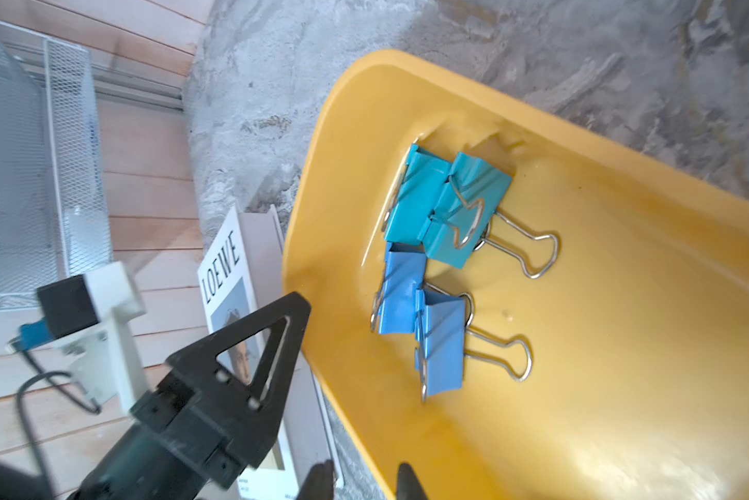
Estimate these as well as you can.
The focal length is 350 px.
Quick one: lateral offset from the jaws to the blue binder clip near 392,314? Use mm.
right: 16 mm
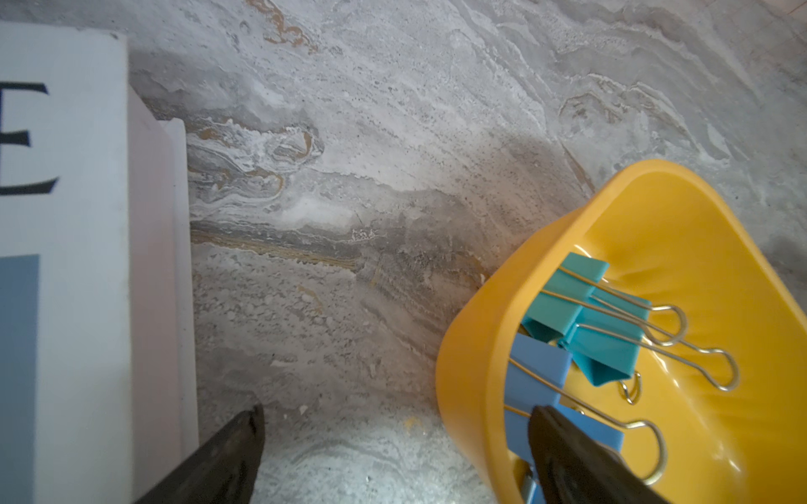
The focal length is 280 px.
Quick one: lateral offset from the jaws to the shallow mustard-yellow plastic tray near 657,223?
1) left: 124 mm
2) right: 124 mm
2
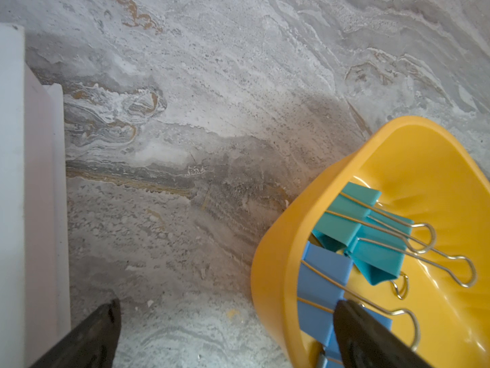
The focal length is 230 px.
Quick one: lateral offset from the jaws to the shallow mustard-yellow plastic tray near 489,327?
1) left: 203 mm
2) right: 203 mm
2
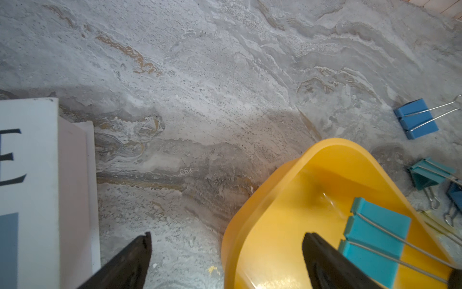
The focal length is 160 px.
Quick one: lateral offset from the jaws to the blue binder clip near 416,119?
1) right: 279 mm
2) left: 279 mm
1
